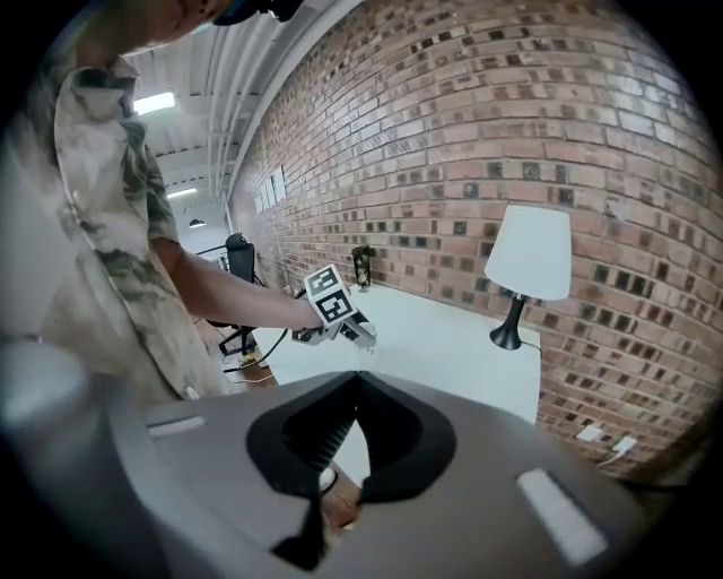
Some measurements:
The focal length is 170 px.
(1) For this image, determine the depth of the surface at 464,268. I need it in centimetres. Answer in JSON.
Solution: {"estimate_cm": 53.1}
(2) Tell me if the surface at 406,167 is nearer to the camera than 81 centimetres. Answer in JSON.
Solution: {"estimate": true}
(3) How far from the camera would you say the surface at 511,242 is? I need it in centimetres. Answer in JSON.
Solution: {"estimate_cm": 28.7}
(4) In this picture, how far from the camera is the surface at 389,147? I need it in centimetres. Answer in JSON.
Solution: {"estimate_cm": 55.4}
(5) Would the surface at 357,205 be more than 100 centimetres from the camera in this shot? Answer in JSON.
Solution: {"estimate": false}
